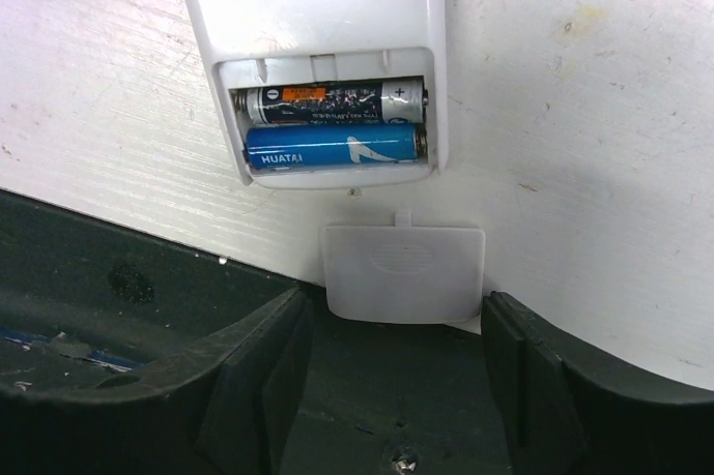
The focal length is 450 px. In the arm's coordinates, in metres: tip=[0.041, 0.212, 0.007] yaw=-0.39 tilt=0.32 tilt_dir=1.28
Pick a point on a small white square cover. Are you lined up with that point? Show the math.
Small white square cover: at (403, 270)
Going straight down, the gripper lands at: (395, 296)
Error right in the image ≈ 0.003 m
Error up in the image ≈ 0.011 m
Image right, in the arm's axes = (cos(yaw), sin(yaw)) = (cos(-0.39), sin(-0.39)) = (0.925, -0.380)
Image up, in the arm's axes = (-sin(yaw), cos(yaw)) = (0.380, 0.925)
Move = error right × image right + error up × image up = 0.003 × (0.925, -0.380) + 0.011 × (0.380, 0.925) = (0.007, 0.009) m
New position = tip + move = (0.041, 0.212) + (0.007, 0.009) = (0.048, 0.221) m
Distance to move = √(0.007² + 0.009²) = 0.011 m
Lined up (within 0.02 m)? 0.011 < 0.02, so yes
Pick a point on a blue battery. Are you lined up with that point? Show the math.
Blue battery: at (303, 144)
Going straight down, the gripper lands at: (395, 296)
Error right in the image ≈ -0.021 m
Error up in the image ≈ 0.057 m
Image right, in the arm's axes = (cos(yaw), sin(yaw)) = (cos(-0.39), sin(-0.39)) = (0.925, -0.380)
Image up, in the arm's axes = (-sin(yaw), cos(yaw)) = (0.380, 0.925)
Move = error right × image right + error up × image up = -0.021 × (0.925, -0.380) + 0.057 × (0.380, 0.925) = (0.002, 0.061) m
New position = tip + move = (0.041, 0.212) + (0.002, 0.061) = (0.043, 0.273) m
Distance to move = √(0.002² + 0.061²) = 0.061 m
Lined up (within 0.02 m)? 0.061 ≥ 0.02, so no
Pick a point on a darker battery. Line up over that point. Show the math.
Darker battery: at (384, 101)
Going straight down, the gripper lands at: (395, 296)
Error right in the image ≈ -0.001 m
Error up in the image ≈ 0.068 m
Image right, in the arm's axes = (cos(yaw), sin(yaw)) = (cos(-0.39), sin(-0.39)) = (0.925, -0.380)
Image up, in the arm's axes = (-sin(yaw), cos(yaw)) = (0.380, 0.925)
Move = error right × image right + error up × image up = -0.001 × (0.925, -0.380) + 0.068 × (0.380, 0.925) = (0.025, 0.063) m
New position = tip + move = (0.041, 0.212) + (0.025, 0.063) = (0.066, 0.275) m
Distance to move = √(0.025² + 0.063²) = 0.068 m
Already lined up (within 0.02 m)? 0.068 ≥ 0.02, so no
